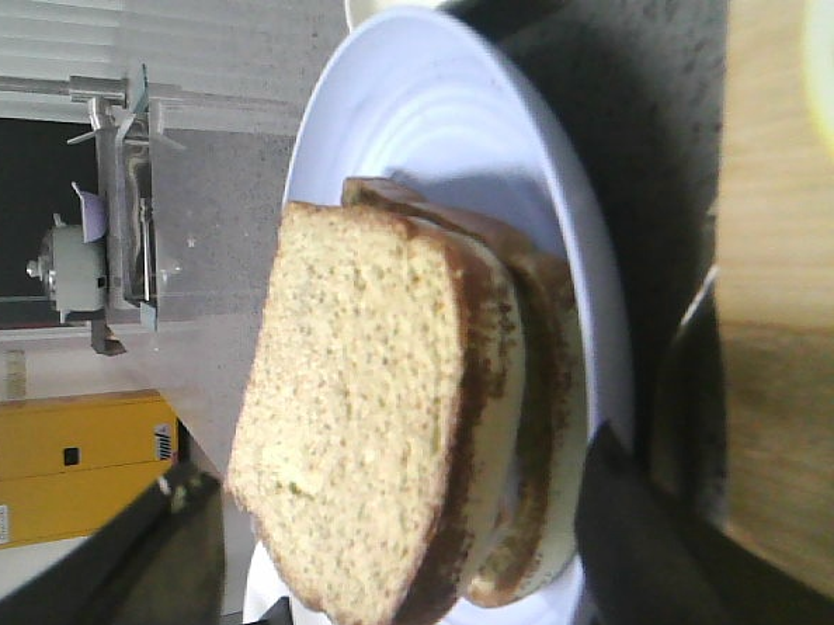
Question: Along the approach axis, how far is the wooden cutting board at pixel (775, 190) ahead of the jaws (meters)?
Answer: 0.019 m

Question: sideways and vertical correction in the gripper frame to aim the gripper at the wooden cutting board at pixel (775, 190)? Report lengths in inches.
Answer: right 2.5 in, up 2.0 in

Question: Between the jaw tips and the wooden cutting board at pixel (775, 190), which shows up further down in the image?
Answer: the jaw tips

